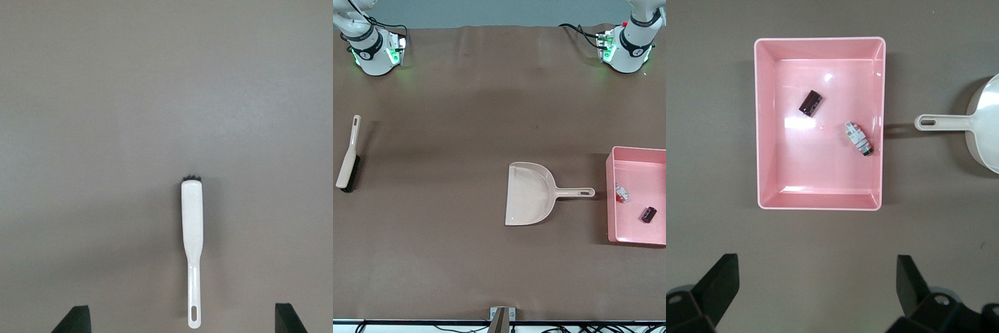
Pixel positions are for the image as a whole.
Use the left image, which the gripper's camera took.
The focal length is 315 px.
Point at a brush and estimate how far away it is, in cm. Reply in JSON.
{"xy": [193, 244], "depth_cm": 60.4}
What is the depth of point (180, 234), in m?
0.640
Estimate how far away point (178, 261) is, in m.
0.650
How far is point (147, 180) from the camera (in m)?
0.619
